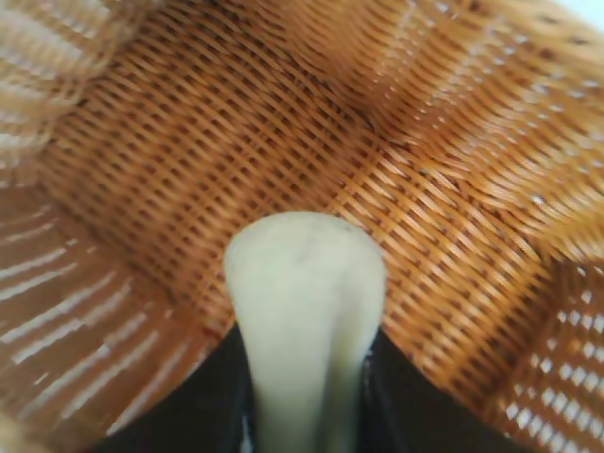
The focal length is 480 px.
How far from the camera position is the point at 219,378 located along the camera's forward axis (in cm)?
8.4

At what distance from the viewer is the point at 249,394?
0.282ft

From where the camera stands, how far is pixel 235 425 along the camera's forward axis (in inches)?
2.77

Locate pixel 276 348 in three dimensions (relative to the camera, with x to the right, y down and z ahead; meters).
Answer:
(-0.005, 0.025, 0.092)

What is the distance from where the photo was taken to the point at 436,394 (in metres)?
0.081

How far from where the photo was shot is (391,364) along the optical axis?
0.090 metres

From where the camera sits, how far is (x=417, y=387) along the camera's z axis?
3.26 inches

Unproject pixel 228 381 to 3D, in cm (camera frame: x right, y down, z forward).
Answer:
(-1.3, 2.8, 8.3)

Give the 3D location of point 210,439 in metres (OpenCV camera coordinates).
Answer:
(-0.013, 0.030, 0.066)

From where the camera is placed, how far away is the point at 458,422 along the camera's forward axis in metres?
0.072

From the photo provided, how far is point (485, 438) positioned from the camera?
6.8cm

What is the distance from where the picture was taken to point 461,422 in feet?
0.237
